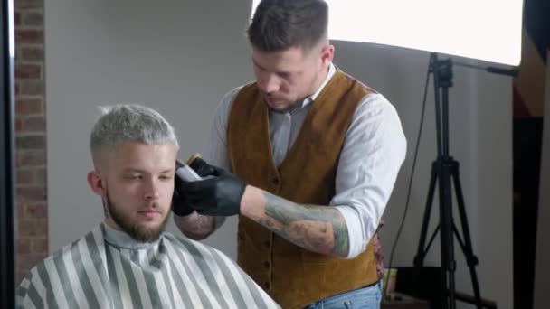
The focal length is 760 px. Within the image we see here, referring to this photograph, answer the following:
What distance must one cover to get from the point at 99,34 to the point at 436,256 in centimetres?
200

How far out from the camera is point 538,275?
127 inches

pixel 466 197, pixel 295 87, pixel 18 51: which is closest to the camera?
pixel 295 87

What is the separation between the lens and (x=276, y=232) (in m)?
1.67

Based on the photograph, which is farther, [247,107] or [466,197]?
[466,197]

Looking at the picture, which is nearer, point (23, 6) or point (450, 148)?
point (23, 6)

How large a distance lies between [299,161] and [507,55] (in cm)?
150

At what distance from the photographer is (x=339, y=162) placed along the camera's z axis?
1.76 meters

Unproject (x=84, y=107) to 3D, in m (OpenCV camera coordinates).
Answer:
(-0.85, -0.21, 3.41)

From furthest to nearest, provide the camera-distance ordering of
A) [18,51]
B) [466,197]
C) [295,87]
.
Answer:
[466,197] > [18,51] > [295,87]

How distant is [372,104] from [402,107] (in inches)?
87.5

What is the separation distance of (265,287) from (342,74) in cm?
55

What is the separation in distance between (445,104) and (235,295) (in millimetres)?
1804

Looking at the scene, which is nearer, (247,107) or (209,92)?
(247,107)

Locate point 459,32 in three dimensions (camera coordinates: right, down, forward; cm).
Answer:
(71, -47, 295)

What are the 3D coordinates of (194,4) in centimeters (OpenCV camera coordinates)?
(-37, -69, 350)

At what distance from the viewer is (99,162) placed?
63.5 inches

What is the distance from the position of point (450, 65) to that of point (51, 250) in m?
1.93

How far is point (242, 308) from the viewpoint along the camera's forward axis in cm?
176

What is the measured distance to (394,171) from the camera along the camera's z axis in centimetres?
175

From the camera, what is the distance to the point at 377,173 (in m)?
1.71

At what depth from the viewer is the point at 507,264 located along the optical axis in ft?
12.0

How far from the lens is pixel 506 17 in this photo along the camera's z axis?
9.70ft
